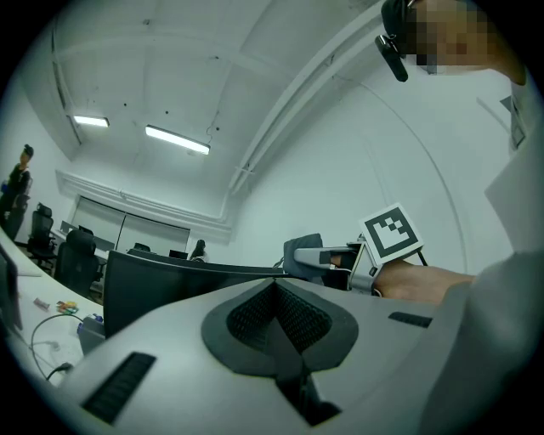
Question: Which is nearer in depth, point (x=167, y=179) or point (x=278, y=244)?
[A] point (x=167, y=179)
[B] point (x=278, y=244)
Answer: [B] point (x=278, y=244)

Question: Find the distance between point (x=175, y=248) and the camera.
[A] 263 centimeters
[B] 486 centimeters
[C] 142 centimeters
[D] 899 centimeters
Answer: [A] 263 centimeters

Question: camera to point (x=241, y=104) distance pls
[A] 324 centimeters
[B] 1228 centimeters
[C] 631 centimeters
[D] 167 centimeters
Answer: [D] 167 centimeters

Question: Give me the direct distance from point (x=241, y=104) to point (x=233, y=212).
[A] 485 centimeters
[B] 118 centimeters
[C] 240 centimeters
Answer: [C] 240 centimeters

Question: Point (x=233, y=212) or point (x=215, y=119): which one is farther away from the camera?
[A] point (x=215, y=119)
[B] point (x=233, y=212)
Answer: [B] point (x=233, y=212)

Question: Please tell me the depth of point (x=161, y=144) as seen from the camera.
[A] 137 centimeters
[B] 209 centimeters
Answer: [B] 209 centimeters

